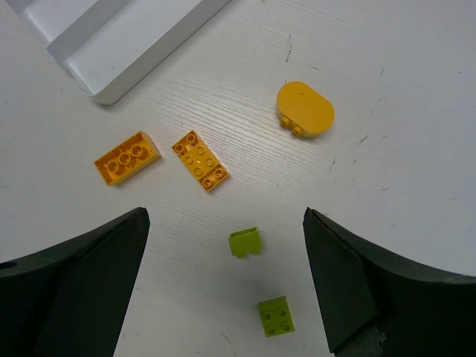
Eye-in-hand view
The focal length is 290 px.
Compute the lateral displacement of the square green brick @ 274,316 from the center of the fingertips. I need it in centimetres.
4.5 to the right
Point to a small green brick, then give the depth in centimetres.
245,242, 29.8cm
